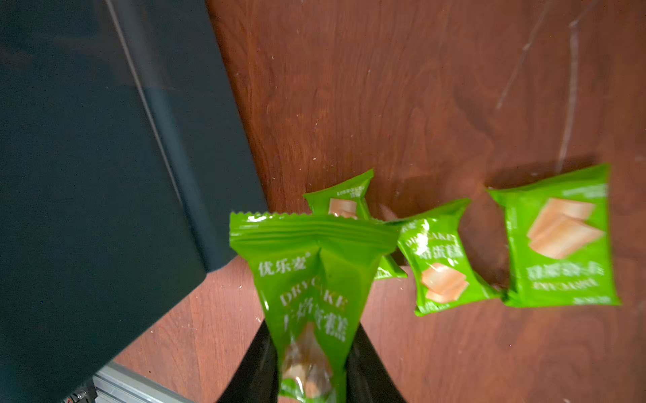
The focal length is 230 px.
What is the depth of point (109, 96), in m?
0.090
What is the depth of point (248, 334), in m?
0.237
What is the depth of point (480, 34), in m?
0.122
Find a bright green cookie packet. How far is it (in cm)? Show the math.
Position in the image: (555, 210)
Opposite edges: (548, 178), (559, 305)
Size in the image = sqrt((559 - 548)^2 + (305 - 178)^2) = 127 px
True size: about 6.9 cm
Depth = focal length * true size / size in the image = 230 * 6.9 / 127 = 12.5 cm
